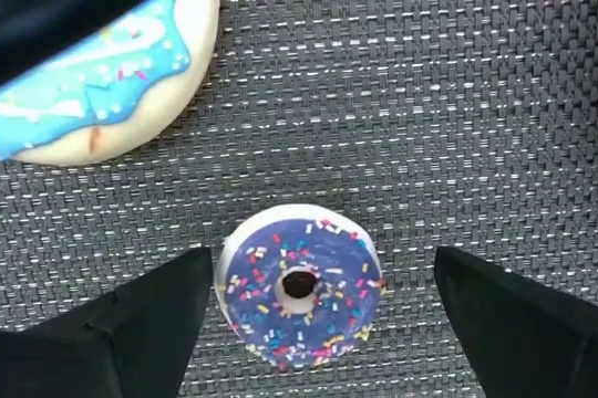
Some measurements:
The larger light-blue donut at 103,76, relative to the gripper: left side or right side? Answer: Left.
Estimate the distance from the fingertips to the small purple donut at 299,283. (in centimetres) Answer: 1.2 centimetres.
